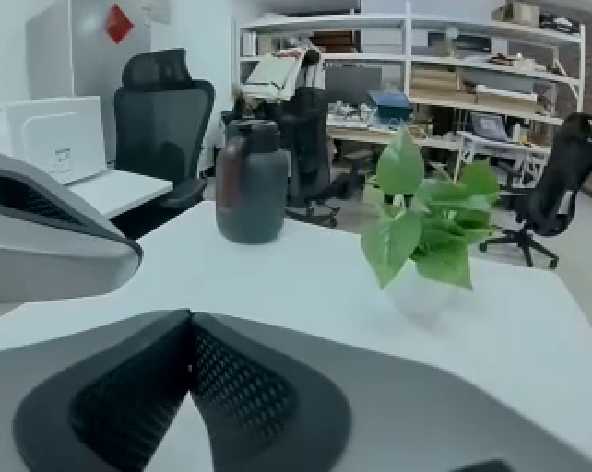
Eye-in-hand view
<question>I'm wondering how far pixel x=238, y=78 is from pixel x=34, y=283. [cm] Answer in a sentence.</question>
<answer>The 3D distance between pixel x=34, y=283 and pixel x=238, y=78 comes to 350 cm.</answer>
<question>So how far away from us is pixel x=319, y=41 in this picture, in cm? Answer in a sentence.</question>
<answer>The range from the camera to pixel x=319, y=41 is 388 cm.</answer>
<question>Farther one, pixel x=238, y=78 or pixel x=168, y=115? Answer in a sentence.</question>
<answer>Of pixel x=238, y=78 and pixel x=168, y=115, the more remote from the camera is pixel x=238, y=78.</answer>
<question>From where this photo was taken, how far away is pixel x=290, y=190, in cm? Answer in a sentence.</question>
<answer>In camera coordinates, pixel x=290, y=190 has a depth of 167 cm.</answer>
